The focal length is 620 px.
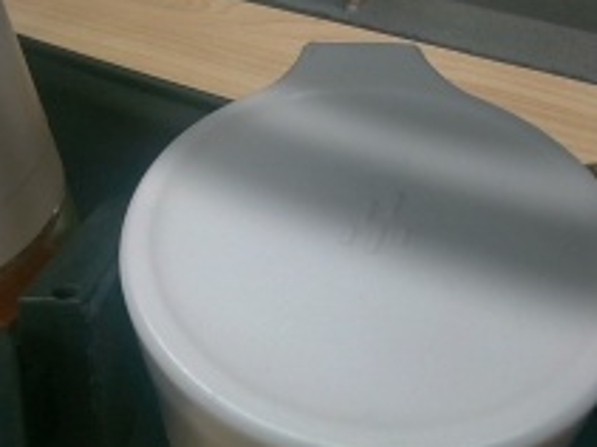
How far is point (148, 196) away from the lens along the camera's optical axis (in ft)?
0.234

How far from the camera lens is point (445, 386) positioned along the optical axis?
0.057 meters

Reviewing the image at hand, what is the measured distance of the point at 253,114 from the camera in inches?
3.17

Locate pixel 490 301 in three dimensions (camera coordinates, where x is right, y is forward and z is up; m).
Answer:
(0.020, 0.063, -0.008)

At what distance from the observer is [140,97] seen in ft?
1.067

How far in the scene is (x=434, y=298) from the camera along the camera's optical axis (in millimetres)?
63

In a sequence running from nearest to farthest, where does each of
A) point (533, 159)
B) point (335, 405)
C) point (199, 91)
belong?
point (335, 405), point (533, 159), point (199, 91)

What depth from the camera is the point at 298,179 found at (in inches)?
2.85

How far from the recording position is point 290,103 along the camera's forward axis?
3.22 inches

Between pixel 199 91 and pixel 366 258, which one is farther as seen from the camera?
pixel 199 91

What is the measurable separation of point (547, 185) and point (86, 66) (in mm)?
314

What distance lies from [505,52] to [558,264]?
154.1 cm

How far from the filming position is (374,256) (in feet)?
0.216

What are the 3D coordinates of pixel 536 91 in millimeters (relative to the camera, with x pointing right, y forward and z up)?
(133, 340, 74)

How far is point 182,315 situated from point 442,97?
47 mm

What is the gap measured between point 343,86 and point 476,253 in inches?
1.23

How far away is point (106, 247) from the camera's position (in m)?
0.080

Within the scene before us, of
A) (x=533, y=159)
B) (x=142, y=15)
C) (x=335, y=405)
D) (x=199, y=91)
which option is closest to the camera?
(x=335, y=405)

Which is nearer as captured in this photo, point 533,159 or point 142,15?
point 533,159

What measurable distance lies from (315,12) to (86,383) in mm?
1611

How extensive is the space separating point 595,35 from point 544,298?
169.5cm

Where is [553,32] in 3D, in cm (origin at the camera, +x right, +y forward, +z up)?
(64.5, 152.6, 48.4)

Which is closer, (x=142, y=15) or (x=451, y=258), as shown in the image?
(x=451, y=258)
